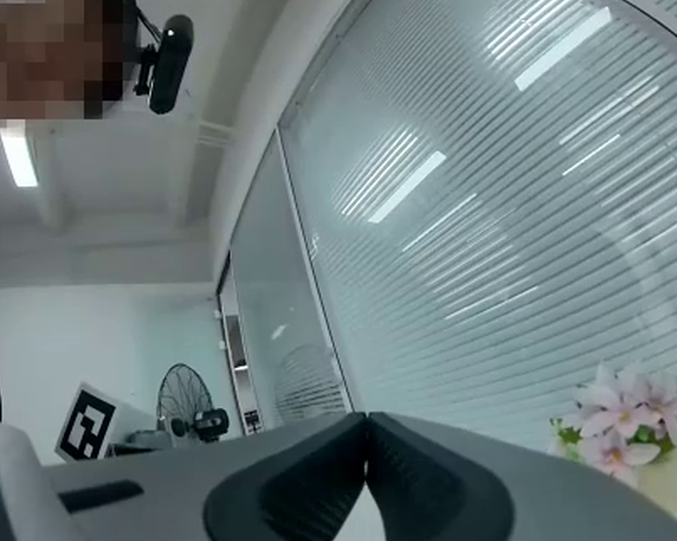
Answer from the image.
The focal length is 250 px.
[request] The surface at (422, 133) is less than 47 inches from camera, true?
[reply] yes
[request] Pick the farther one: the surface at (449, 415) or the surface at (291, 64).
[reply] Looks like the surface at (291, 64).
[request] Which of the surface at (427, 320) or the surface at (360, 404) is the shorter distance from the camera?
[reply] The surface at (427, 320) is closest.
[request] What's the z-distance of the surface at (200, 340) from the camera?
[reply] That's 90.3 inches.
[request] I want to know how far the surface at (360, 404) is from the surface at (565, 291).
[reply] Around 23.5 inches, point to point.
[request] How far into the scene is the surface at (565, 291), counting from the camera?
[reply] Looks like 12.4 inches.
